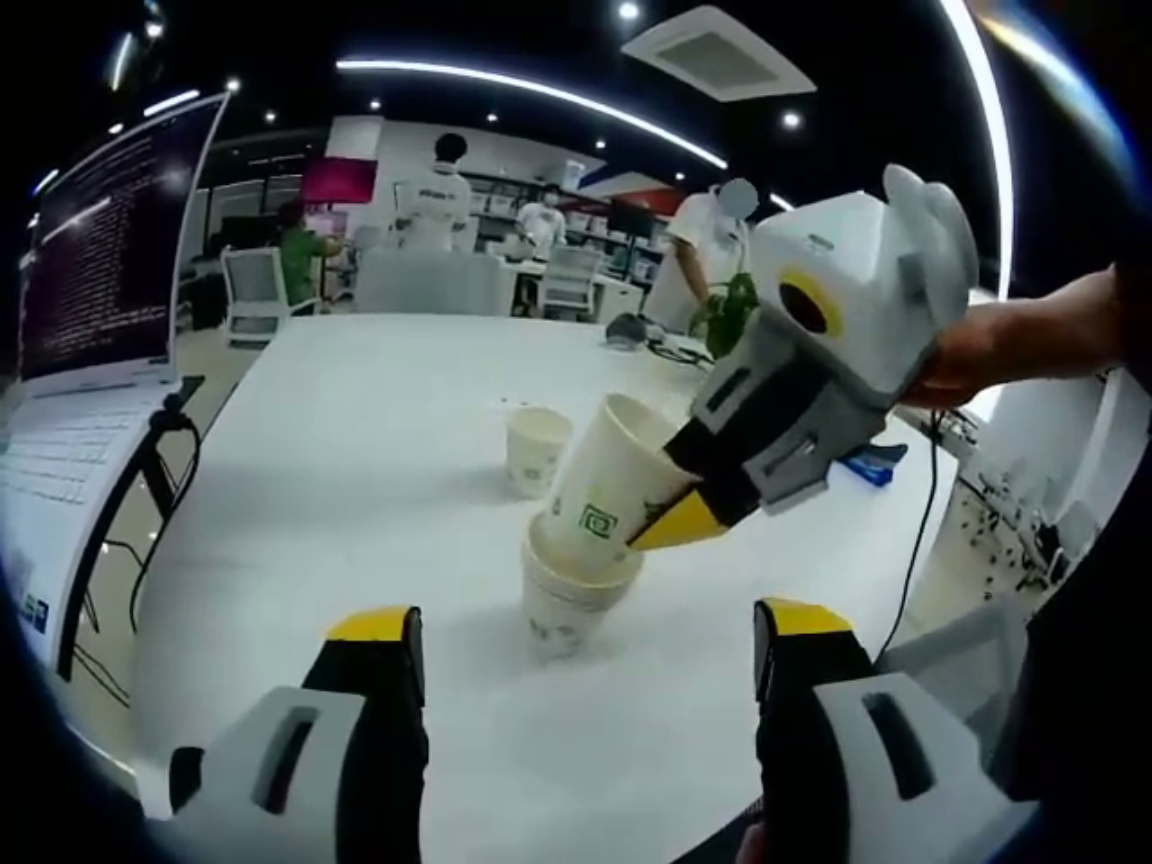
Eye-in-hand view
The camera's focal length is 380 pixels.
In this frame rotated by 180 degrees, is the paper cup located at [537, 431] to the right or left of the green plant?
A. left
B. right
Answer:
B
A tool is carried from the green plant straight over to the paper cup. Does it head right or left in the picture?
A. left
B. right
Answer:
A
